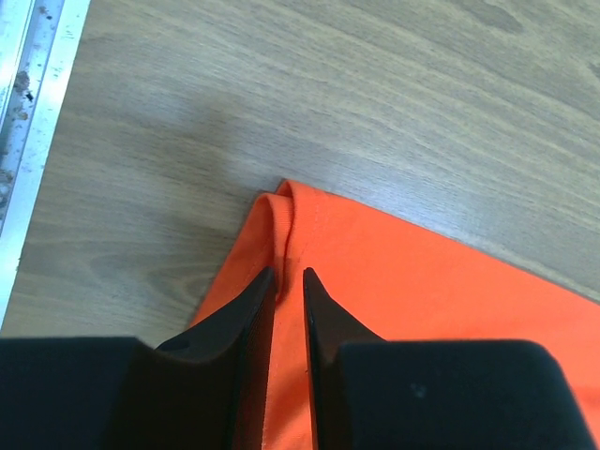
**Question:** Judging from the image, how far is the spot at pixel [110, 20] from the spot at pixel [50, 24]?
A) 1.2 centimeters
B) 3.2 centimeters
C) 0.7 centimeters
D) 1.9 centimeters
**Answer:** B

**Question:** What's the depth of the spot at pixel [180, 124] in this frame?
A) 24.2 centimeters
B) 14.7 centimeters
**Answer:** B

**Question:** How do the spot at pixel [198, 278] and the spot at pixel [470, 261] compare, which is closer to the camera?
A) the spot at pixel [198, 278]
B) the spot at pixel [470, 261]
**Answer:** A

